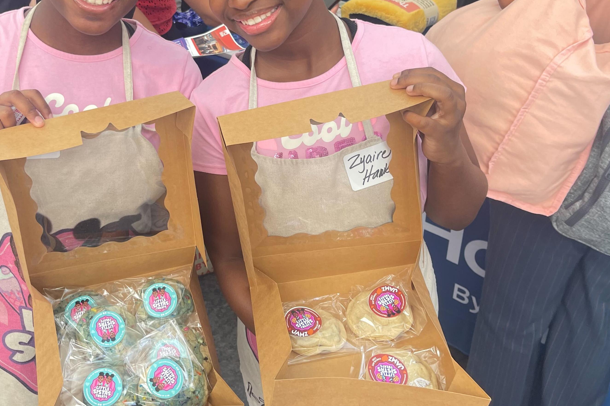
**does the yellow packaged item sit closer to the lens than the plastic wrapped cookie at pixel x=402, y=367 does
(Y/N)**
N

**Give me the depth of the kraft cardboard box at pixel x=107, y=259.**
82.7 cm

**how far away is the surface at x=451, y=299 from the camera in this shot**
139.9 cm

**For this photo, is the surface at x=332, y=313 or the surface at x=533, y=301 closer to the camera?**
the surface at x=332, y=313

**Give me the range from the camera to the surface at x=364, y=215.**
82.0 cm

